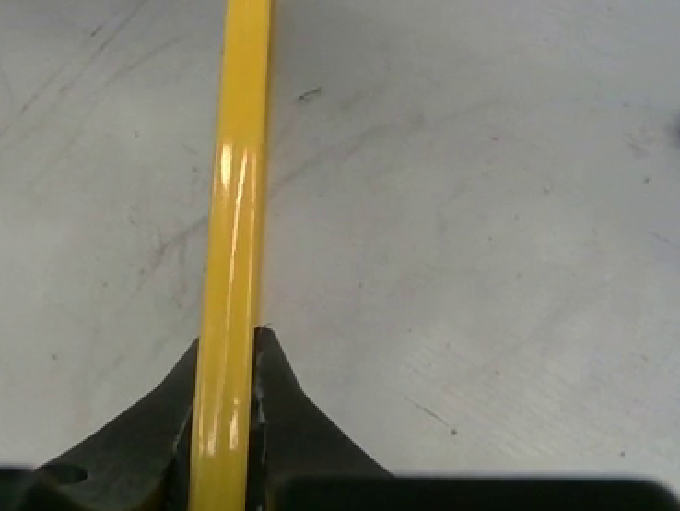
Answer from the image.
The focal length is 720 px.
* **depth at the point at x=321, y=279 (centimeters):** 37.9
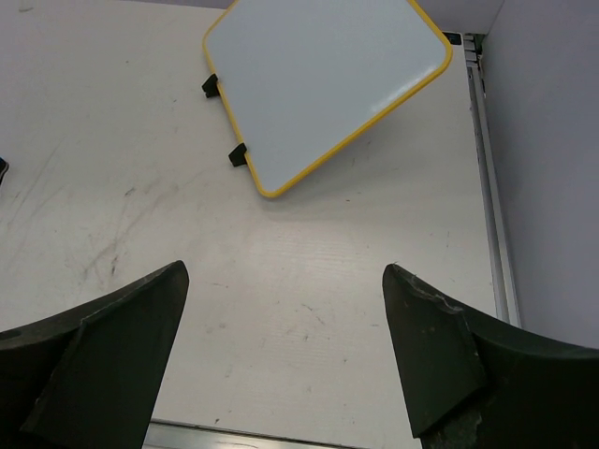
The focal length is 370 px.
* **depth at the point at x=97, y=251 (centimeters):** 47.5
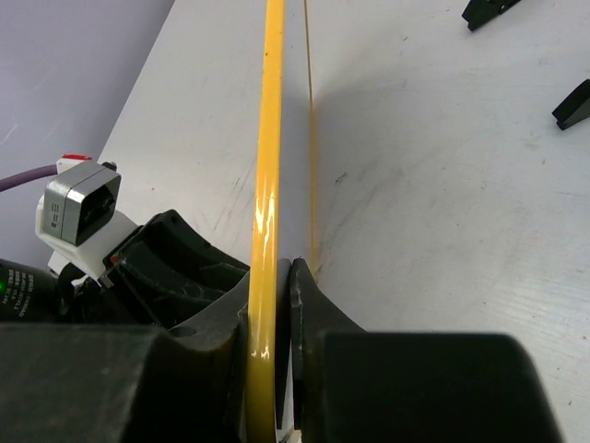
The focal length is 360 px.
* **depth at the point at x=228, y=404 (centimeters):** 6.6
